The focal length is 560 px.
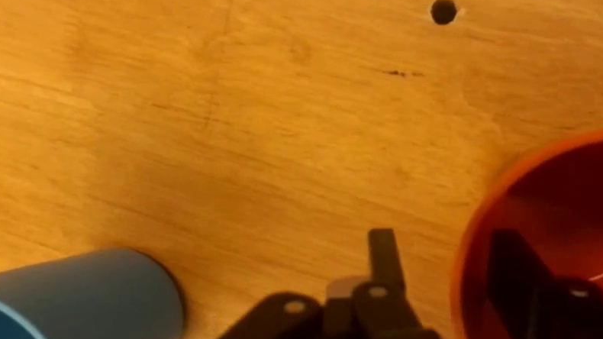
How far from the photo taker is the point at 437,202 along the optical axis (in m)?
0.210

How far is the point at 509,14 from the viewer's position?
194 mm

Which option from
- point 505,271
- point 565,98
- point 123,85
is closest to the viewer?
point 505,271

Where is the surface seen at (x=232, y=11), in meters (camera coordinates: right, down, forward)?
(-0.026, -0.061, 0.225)

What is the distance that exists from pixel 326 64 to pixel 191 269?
0.106 m

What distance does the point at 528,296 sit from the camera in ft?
0.434

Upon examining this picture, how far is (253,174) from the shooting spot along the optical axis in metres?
0.232

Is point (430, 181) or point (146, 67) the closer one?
point (430, 181)

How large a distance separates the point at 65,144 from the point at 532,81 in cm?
19.6

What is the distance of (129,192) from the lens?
25.0cm

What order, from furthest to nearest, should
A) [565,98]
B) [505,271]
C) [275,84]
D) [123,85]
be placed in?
[123,85]
[275,84]
[565,98]
[505,271]

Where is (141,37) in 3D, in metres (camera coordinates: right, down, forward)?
(-0.064, -0.053, 0.238)

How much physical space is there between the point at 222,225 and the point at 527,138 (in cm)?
12.7

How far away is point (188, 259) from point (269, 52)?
9.5cm

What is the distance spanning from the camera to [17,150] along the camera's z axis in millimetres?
264

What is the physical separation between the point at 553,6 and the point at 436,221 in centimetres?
8.6

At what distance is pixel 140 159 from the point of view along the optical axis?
0.246m

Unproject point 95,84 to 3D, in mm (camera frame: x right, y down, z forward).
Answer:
(-86, -35, 247)

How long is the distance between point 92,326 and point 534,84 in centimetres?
17.6

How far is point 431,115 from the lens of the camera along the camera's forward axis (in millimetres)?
207

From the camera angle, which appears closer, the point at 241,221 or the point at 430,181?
the point at 430,181

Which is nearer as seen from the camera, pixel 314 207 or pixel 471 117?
pixel 471 117

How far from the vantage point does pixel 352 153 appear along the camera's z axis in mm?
218
